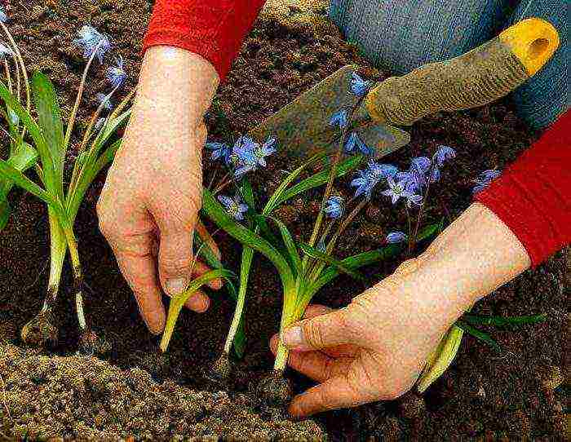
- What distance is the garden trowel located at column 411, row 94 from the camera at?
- 26.3 inches
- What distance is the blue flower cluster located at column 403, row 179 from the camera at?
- 29.3 inches
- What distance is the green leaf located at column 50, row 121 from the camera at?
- 27.9 inches
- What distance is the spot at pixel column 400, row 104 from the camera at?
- 26.6 inches
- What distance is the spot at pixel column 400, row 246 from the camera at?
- 29.4 inches
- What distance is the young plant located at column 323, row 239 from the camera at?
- 29.1 inches
